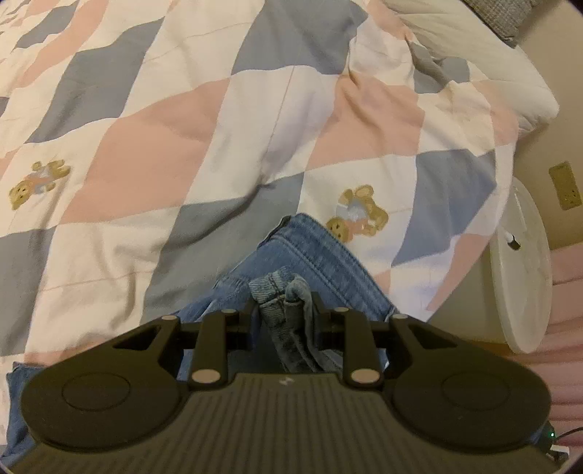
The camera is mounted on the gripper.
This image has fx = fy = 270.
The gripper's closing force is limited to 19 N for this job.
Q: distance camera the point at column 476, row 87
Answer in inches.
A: 11.3 inches
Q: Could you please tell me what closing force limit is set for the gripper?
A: The closing force limit is 19 N.
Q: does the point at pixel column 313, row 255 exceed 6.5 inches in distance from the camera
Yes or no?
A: Yes
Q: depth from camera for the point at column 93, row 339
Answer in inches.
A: 7.3 inches
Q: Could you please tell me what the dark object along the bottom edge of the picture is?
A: A black robot gripper
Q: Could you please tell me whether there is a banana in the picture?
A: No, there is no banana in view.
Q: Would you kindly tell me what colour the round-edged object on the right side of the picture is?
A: It is white.
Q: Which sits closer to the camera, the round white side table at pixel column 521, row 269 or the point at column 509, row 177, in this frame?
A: The point at column 509, row 177
